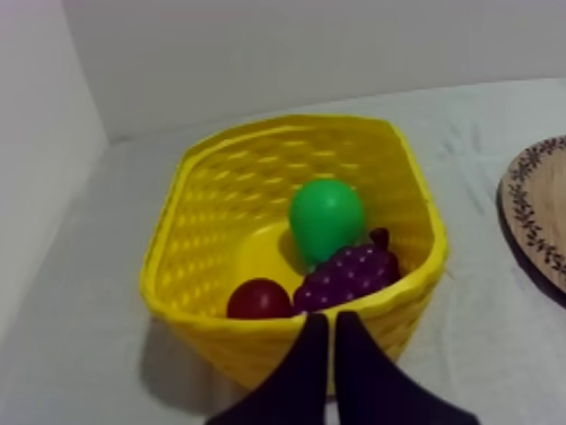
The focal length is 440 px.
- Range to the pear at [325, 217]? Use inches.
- about 14.3 inches
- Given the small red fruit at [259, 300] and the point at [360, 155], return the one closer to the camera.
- the small red fruit at [259, 300]
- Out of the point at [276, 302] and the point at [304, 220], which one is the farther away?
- the point at [304, 220]
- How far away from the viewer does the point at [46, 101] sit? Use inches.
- about 21.1 inches
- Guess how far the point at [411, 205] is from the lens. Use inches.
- about 12.4 inches
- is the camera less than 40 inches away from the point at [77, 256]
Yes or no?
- yes
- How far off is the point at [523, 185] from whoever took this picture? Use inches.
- about 15.8 inches
